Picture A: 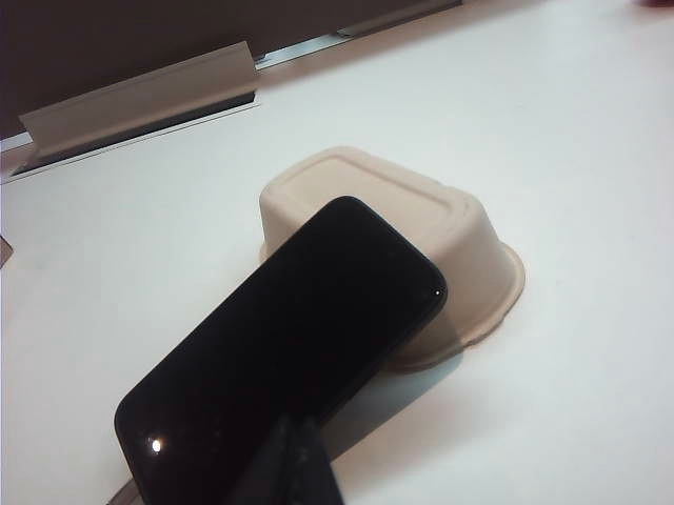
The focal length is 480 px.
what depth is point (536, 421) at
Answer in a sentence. The depth is 20.3cm.
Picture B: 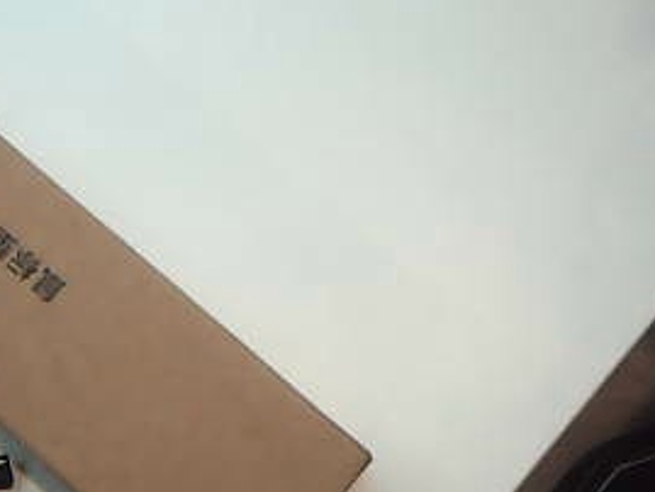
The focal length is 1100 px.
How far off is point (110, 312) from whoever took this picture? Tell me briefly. Maybe 33.4cm.
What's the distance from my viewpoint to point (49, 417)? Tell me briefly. Close to 32.7cm.
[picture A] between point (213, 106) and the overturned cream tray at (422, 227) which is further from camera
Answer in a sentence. That would be point (213, 106).
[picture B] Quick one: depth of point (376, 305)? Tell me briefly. Close to 40.7cm.
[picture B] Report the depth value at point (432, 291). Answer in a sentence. I'd say 41.0cm.
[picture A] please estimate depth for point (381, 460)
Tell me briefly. 21.0cm from the camera.
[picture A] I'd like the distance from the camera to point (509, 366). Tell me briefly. Somewhere near 22.7cm.
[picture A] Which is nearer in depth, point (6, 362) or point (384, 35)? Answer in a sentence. I'd say point (6, 362).
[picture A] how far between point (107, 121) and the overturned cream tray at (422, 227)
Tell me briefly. Somewhere around 65.8cm.
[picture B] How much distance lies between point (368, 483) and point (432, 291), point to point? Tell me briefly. ~7.3cm
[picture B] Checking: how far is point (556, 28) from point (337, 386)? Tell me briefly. About 16.1cm, straight-line.
